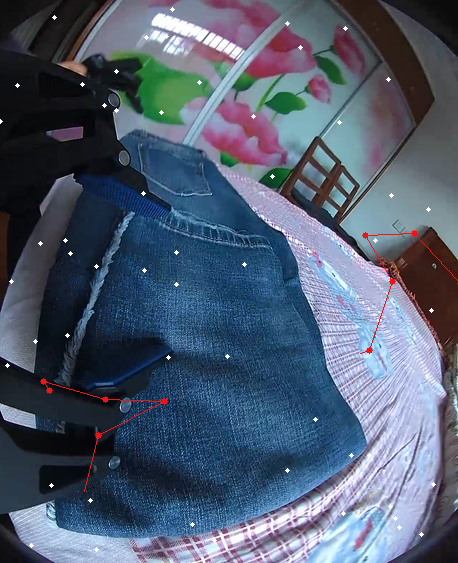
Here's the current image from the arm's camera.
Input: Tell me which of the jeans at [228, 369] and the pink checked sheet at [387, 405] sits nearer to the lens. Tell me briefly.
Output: The jeans, it seems.
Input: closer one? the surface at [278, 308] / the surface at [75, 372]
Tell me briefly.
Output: The closer one is the surface at [75, 372].
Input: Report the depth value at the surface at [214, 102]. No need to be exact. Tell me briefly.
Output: Approximately 89 centimetres.
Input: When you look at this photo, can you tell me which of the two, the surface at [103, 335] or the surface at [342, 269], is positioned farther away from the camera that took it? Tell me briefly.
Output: The surface at [342, 269] is further.
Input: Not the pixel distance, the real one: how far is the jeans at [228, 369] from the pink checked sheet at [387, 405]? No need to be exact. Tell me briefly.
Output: My estimate is 24 centimetres.
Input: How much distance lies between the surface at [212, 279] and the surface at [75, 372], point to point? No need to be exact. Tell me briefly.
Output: Around 11 centimetres, point to point.
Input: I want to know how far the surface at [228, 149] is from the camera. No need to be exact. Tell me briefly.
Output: Roughly 113 centimetres from the viewpoint.
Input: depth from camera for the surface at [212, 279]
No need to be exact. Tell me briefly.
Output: The depth is 15 centimetres.
